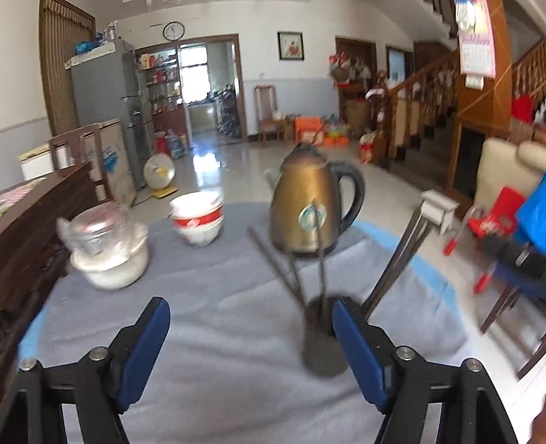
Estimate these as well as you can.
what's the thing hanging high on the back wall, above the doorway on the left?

it's a round wall clock.

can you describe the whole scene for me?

a table covered in a grey cloth holds a bronze-coloured kettle, a dark holder with long utensils in it, and a couple of white containers on the left. behind it is a room with a tall grey cabinet, an open doorway, chairs and a wooden staircase on the right. dark gripper parts poke in along the bottom of the view.

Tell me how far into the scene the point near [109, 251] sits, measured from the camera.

approximately 42.5 centimetres

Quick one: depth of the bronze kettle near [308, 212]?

approximately 50.8 centimetres

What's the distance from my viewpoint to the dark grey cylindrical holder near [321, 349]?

approximately 28.1 centimetres

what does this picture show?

a gripper's view of a table with a kettle, a utensil holder and some containers on it, in a lived-in home with a staircase behind.

